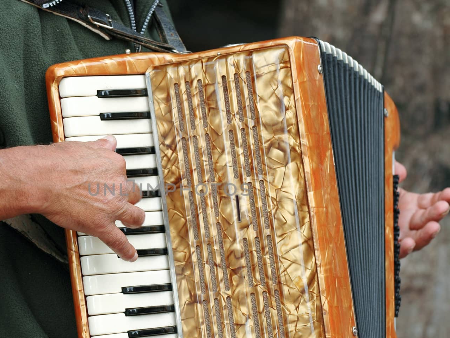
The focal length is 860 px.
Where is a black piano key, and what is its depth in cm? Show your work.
Position in the image: (124, 115)
Endpoints: (99, 116), (150, 115)
Size in pixels = sqrt((150 - 99)^2 + (116 - 115)^2) = 51 px
Actual size ≈ 5.1 cm
Depth = focal length * actual size / size in pixels = 860 * 5.1 / 51 = 86.0 cm
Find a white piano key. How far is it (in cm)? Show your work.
Position in the image: (102, 106)
Endpoints: (60, 107), (147, 103)
Size in pixels = sqrt((147 - 60)^2 + (107 - 103)^2) = 87 px
Actual size ≈ 8.8 cm
Depth = focal length * actual size / size in pixels = 860 * 8.8 / 87 = 87.0 cm
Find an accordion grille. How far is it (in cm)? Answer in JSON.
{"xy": [238, 209], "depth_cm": 83.6}
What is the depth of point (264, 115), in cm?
82.8
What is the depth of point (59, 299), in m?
0.927
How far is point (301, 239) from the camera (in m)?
0.820
